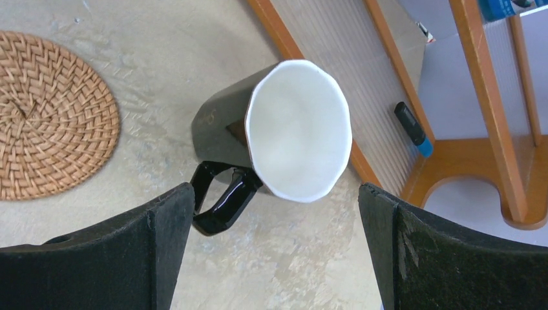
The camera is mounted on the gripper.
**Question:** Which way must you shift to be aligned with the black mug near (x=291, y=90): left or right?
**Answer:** right

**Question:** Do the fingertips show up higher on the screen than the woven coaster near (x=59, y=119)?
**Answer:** no

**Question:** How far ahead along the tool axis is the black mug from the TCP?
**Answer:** roughly 7.9 centimeters

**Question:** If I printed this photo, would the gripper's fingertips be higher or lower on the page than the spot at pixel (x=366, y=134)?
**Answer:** lower

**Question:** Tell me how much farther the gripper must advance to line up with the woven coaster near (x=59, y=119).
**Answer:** roughly 5.0 centimeters

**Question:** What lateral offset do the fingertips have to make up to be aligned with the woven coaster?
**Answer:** 13.9 centimeters to the left

